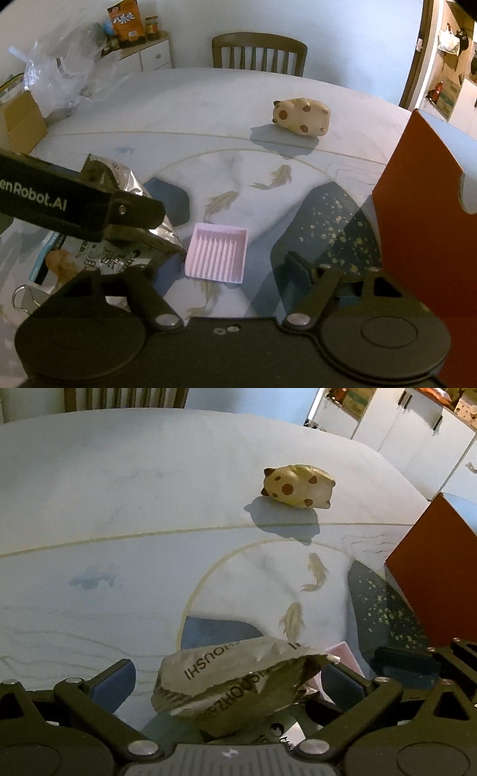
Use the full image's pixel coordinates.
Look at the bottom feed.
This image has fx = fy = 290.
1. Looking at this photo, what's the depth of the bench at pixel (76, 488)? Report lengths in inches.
The bench at pixel (76, 488) sits about 9.7 in away.
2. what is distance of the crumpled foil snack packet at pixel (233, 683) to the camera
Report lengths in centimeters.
Looks like 11.9 cm.
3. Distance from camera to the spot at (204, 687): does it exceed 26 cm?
no
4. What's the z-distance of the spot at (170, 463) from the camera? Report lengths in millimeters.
Around 306 mm.
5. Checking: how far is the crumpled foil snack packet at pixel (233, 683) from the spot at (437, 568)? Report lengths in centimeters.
The distance is about 24.1 cm.
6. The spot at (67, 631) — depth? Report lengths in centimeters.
About 16.5 cm.
